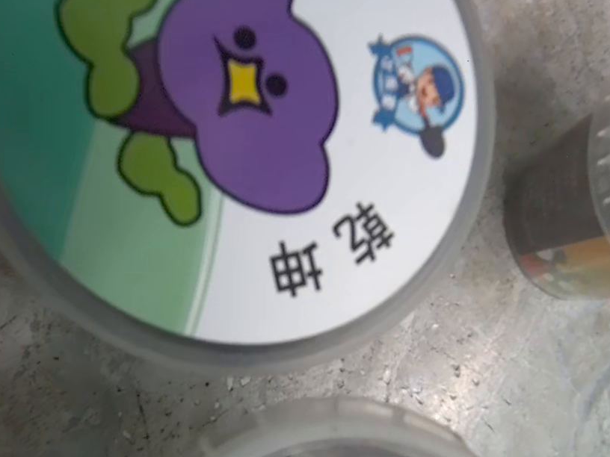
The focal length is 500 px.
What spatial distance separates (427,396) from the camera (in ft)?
0.525

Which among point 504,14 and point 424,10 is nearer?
point 424,10

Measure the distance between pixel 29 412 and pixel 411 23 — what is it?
0.447 ft

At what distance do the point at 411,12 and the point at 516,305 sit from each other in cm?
10.8

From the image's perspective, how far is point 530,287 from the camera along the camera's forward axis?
174 mm

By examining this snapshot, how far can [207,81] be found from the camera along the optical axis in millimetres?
94

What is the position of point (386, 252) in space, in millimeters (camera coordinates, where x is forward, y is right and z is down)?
(82, 13, 4)

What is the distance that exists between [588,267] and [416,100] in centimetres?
8.8

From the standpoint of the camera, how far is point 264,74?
0.314 ft

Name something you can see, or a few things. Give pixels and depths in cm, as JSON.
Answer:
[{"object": "purple-flower jar", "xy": [219, 107], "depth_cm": 9.4}]

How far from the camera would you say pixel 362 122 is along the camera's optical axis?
0.295 ft

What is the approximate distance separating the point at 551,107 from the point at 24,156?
0.569 feet

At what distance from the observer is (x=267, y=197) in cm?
9.0

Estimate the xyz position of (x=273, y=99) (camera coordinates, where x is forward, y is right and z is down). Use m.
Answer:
(0.095, -0.005, -0.020)

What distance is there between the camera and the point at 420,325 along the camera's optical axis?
0.539ft

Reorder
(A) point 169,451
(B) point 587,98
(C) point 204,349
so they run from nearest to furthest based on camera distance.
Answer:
(C) point 204,349
(A) point 169,451
(B) point 587,98

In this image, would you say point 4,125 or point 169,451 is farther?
point 169,451

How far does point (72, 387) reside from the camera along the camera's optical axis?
14.4 cm
